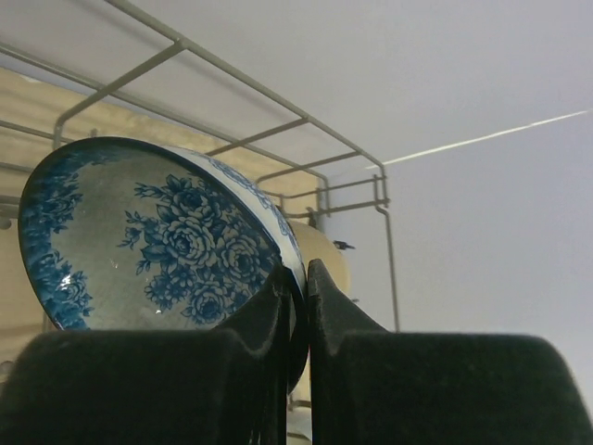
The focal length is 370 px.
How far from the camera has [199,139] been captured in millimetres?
393

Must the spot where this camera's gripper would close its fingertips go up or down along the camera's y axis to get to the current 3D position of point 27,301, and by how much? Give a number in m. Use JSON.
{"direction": "down", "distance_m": 0.031}

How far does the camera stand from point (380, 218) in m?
0.596

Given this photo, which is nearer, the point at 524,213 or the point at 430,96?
the point at 430,96

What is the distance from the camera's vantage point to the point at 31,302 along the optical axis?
8.98 inches

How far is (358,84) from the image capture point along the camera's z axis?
0.341 m

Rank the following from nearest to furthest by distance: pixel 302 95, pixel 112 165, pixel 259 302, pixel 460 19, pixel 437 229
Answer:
1. pixel 259 302
2. pixel 112 165
3. pixel 460 19
4. pixel 302 95
5. pixel 437 229

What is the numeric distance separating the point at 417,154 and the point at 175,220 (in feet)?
1.592

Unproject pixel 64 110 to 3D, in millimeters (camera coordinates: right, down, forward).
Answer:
(-181, -88, 272)

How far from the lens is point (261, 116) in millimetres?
383

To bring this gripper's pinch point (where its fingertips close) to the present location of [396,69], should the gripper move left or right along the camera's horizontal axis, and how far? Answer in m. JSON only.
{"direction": "right", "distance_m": 0.085}

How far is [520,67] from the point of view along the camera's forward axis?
0.340 m

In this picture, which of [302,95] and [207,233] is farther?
[302,95]

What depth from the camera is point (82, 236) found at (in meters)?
0.158

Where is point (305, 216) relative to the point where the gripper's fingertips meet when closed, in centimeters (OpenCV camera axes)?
(0.4, -2.9, 27.9)

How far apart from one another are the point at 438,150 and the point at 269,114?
300 millimetres

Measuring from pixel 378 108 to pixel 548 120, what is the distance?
0.259m

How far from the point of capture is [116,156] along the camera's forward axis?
138 mm

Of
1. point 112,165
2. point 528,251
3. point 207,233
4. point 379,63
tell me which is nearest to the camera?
point 112,165

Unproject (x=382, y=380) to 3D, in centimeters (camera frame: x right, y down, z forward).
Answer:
(0.7, 1.4, 3.2)

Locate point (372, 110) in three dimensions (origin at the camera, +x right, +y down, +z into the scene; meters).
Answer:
(0.077, -0.129, 0.402)

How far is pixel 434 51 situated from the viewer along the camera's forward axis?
0.983 feet

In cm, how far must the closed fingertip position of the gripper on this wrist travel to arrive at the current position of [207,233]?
4.5

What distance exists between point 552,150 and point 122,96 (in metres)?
0.510

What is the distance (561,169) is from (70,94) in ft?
1.809

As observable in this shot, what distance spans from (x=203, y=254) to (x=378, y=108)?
0.300 metres

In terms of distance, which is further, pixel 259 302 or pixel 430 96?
pixel 430 96
